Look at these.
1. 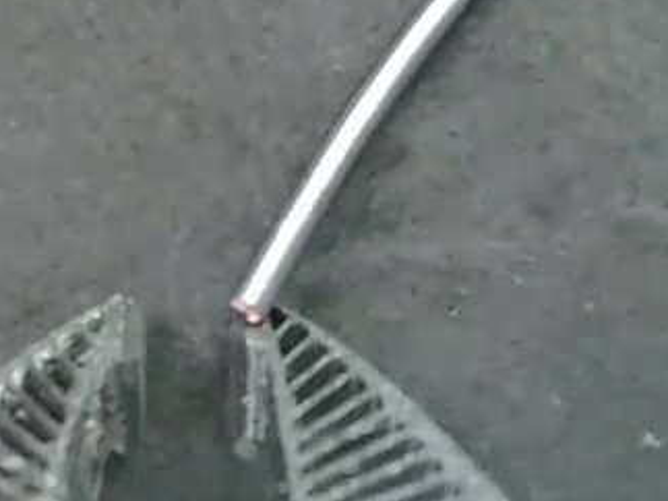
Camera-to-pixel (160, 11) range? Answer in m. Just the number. 0.128
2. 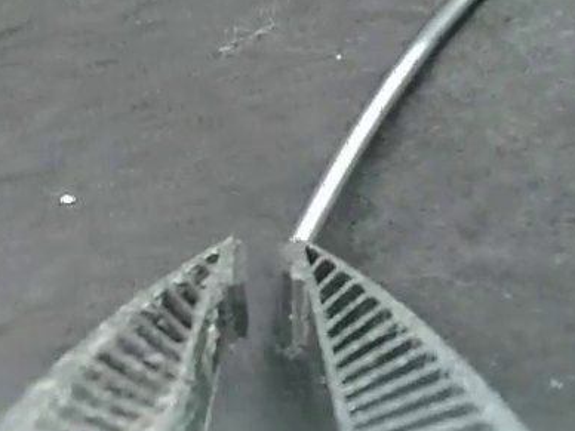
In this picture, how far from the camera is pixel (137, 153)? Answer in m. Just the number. 0.145
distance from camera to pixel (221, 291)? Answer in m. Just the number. 0.113
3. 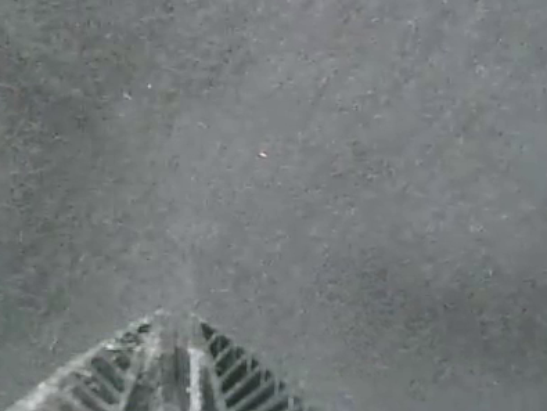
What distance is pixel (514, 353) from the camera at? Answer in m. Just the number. 0.206
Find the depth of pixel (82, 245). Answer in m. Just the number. 0.190
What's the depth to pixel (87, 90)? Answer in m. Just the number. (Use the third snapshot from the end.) 0.125
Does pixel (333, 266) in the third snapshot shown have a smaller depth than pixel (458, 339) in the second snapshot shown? No
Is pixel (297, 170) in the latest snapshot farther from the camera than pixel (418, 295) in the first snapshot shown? Yes
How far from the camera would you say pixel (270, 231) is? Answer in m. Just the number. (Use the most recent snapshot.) 0.193
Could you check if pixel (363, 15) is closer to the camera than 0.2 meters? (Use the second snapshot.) Yes
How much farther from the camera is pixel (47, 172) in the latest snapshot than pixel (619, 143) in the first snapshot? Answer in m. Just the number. 0.054
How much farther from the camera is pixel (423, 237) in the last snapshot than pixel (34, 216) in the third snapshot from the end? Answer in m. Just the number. 0.074
